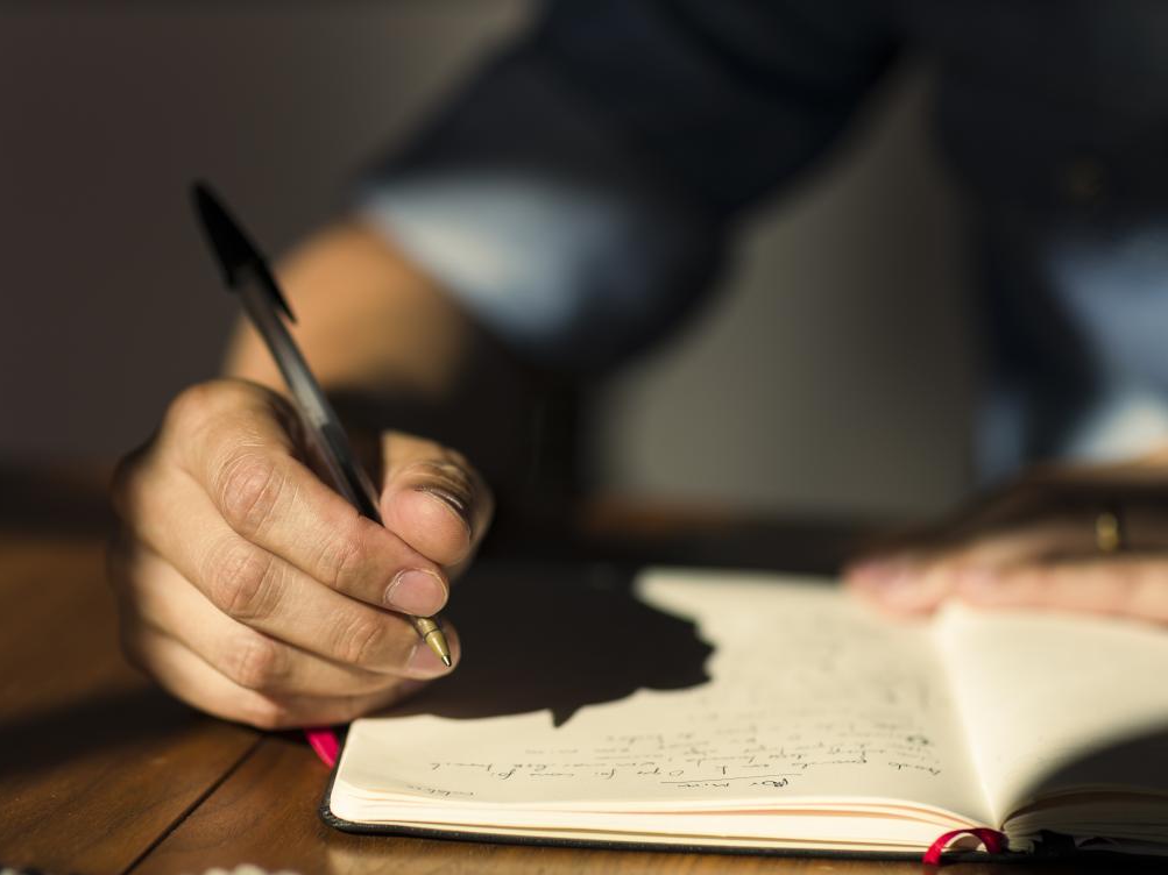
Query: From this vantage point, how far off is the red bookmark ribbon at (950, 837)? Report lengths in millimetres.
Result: 442 millimetres
